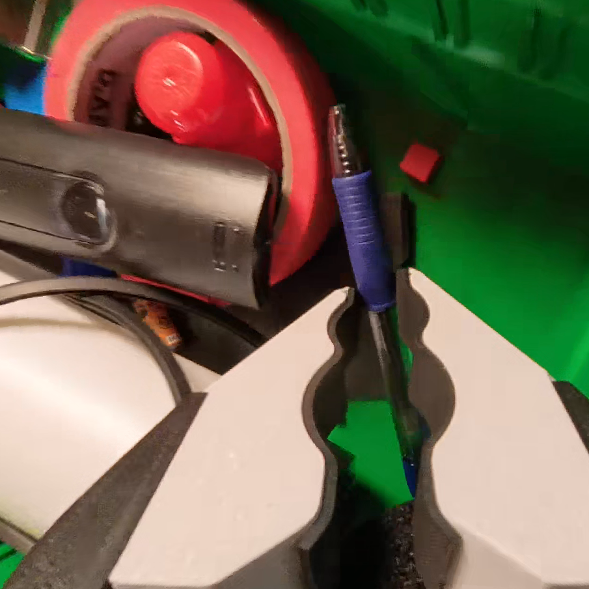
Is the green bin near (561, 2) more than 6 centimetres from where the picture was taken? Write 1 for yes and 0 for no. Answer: 1
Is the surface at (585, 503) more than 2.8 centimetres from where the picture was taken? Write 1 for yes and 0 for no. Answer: 1
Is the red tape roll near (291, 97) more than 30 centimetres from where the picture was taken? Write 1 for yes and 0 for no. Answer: 0
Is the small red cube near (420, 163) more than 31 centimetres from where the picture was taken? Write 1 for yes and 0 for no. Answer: 0
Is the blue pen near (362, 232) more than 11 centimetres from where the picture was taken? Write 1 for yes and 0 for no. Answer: 1
